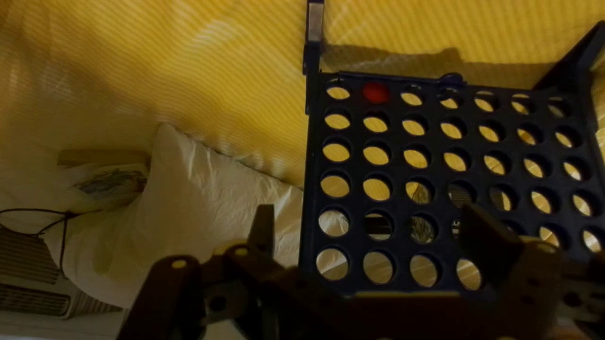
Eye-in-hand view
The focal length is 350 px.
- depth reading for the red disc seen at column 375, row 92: 317 millimetres.
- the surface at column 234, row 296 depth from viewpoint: 115 millimetres.
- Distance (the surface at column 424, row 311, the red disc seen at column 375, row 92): 254 millimetres.
